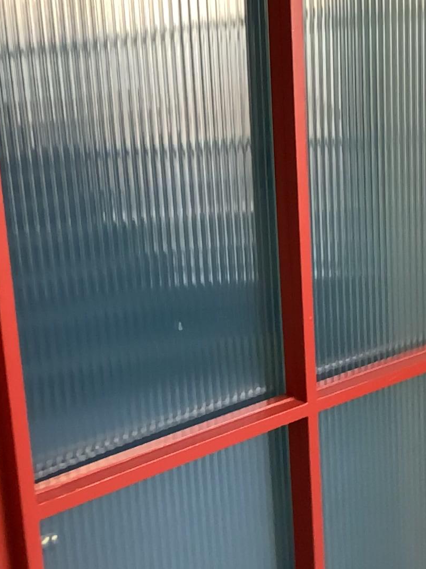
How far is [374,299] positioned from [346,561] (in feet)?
1.82

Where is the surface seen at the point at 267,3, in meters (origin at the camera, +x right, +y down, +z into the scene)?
(0.06, -0.32, 0.97)

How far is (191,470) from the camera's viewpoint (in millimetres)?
1022

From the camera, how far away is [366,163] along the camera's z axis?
1.60 metres

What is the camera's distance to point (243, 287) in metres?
3.20

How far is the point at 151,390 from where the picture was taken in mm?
3022

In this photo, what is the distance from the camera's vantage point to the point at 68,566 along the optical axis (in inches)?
36.8

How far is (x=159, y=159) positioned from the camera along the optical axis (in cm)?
351

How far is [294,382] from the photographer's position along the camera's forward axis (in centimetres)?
108

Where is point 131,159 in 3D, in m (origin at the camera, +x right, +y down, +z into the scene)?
(-0.34, -0.52, 3.51)

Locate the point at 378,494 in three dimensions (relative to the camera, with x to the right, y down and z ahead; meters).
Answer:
(0.33, 0.41, 1.71)

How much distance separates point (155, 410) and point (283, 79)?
2.15 m

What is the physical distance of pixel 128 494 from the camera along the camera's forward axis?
37.8 inches

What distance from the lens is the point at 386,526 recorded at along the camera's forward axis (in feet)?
5.73
